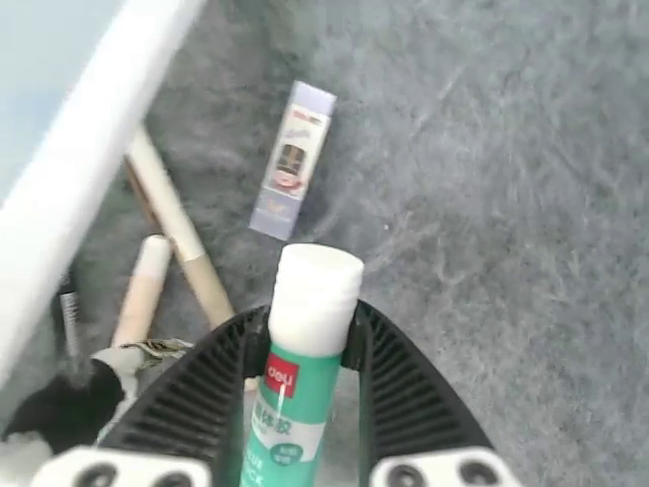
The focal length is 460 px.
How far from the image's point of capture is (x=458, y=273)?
0.203m

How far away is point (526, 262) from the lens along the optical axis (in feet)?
0.669

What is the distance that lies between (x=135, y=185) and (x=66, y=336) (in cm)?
7.2

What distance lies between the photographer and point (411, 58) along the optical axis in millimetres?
192

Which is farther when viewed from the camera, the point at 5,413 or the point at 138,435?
the point at 5,413

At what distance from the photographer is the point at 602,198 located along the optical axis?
0.202 metres

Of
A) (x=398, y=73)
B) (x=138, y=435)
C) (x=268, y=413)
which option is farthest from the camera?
(x=398, y=73)

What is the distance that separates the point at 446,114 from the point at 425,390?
0.134m

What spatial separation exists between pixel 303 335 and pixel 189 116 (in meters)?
0.119

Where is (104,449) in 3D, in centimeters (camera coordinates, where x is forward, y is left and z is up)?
(7.6, 3.8, -3.4)

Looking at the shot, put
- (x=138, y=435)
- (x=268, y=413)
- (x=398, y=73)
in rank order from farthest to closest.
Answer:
1. (x=398, y=73)
2. (x=268, y=413)
3. (x=138, y=435)

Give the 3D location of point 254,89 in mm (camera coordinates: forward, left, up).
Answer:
(191, 34, 64)

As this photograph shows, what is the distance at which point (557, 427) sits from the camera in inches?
8.41

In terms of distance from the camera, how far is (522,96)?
0.195m

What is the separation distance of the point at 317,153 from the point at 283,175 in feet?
0.057

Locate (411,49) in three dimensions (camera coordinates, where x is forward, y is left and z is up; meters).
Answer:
(0.191, -0.032, 0.081)

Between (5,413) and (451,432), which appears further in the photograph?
(5,413)

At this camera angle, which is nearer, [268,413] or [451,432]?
[451,432]

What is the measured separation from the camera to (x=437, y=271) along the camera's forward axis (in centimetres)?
20.3

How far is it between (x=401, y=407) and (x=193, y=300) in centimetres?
13.4

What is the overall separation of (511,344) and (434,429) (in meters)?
0.137

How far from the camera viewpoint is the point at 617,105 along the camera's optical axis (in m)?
0.197

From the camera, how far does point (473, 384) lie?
210mm
